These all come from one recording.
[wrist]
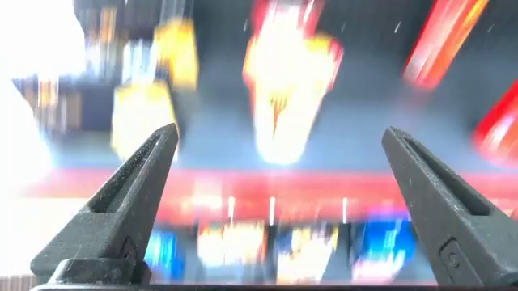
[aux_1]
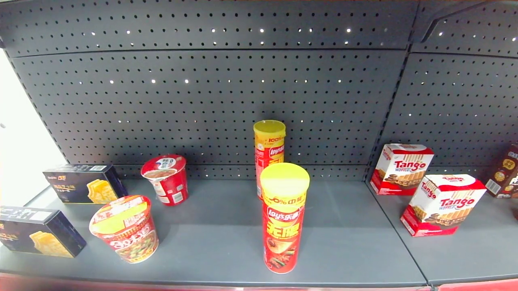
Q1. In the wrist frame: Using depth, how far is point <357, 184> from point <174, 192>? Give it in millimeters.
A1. 187 millimetres

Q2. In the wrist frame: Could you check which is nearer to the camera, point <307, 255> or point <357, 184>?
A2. Should be point <357, 184>.

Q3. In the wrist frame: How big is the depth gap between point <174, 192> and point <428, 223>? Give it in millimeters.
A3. About 174 millimetres.

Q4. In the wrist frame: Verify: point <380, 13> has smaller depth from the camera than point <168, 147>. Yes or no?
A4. No

